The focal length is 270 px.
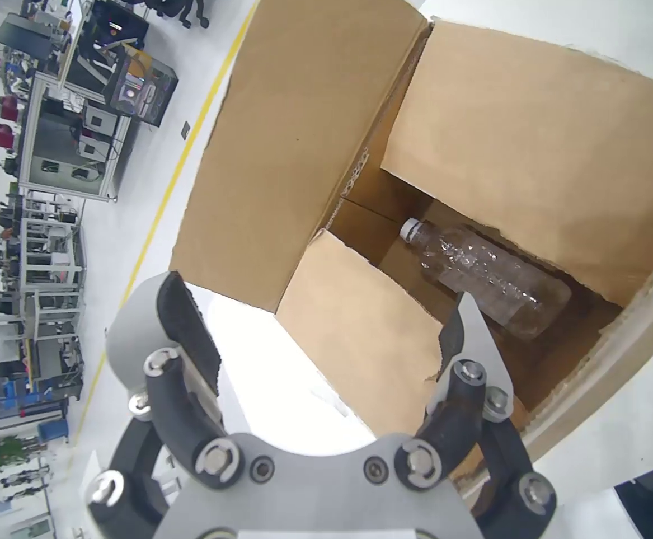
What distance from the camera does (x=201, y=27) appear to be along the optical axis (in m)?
1.962

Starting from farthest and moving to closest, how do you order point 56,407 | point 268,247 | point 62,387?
1. point 56,407
2. point 62,387
3. point 268,247

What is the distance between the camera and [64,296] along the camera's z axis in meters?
3.575

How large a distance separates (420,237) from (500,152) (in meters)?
0.152

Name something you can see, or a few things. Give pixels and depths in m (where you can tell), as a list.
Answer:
- brown cardboard box (309, 123): 0.235 m
- clear plastic bottle (488, 280)
- white cap (408, 229): 0.333 m

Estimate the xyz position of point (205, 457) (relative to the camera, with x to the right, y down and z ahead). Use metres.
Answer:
(-0.027, 0.042, 0.056)

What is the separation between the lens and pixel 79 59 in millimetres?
1922

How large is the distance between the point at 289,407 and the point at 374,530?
1.687ft

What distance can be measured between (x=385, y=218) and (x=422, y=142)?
114 millimetres

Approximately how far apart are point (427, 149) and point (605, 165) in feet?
0.359

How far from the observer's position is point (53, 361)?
139.85 inches

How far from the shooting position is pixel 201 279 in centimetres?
27.0

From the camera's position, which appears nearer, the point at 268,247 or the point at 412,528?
the point at 412,528

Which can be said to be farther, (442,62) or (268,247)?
(268,247)

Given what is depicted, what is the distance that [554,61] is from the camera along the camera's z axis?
6.15 inches

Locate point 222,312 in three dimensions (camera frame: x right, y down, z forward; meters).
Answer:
(-0.255, 0.105, 0.647)

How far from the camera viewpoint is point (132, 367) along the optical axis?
8.4 cm

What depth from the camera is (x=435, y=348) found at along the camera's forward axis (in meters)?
0.200
